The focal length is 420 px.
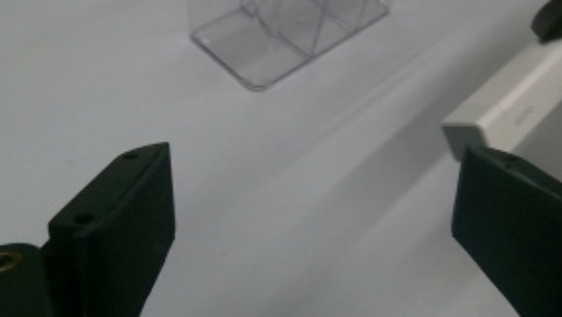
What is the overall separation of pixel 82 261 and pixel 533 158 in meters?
0.23

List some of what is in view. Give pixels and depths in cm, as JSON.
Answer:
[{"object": "tube", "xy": [537, 84], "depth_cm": 15.1}]

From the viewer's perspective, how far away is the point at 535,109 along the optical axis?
151 mm

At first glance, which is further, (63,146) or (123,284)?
(63,146)

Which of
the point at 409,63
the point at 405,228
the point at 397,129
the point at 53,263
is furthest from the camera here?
the point at 409,63

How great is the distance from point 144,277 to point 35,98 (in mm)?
163

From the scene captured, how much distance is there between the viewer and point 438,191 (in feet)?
0.66

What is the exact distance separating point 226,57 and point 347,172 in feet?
0.31

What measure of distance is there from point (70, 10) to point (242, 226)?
16.4 centimetres

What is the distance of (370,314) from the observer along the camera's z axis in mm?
164

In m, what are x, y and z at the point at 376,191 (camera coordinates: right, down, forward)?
(0.045, 0.016, 0.198)

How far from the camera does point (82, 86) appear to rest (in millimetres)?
211

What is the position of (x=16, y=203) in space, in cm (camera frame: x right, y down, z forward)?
(-10.7, 1.8, 17.2)

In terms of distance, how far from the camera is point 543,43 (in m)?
0.16

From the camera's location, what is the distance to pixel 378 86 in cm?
23.9

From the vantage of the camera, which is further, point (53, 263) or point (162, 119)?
point (162, 119)

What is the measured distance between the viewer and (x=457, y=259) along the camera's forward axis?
0.600ft

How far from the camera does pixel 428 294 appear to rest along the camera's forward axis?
0.564 feet
